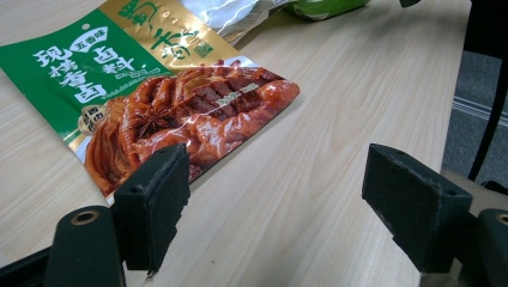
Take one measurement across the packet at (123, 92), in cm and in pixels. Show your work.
True size ≈ 15.8 cm
Edge pixels: (64, 140), (207, 26)
Size in the image = √((207 - 64)² + (140 - 26)²) = 183 px
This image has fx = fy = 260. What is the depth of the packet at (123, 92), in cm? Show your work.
Depth = focal length × true size / size in the image = 260 × 15.8 / 183 = 22.4 cm
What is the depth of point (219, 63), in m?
0.240
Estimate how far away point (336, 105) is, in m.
0.220
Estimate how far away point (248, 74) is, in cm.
23.2
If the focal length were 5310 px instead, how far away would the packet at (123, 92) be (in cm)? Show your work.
Depth = focal length × true size / size in the image = 5310 × 15.8 / 183 = 458.5 cm
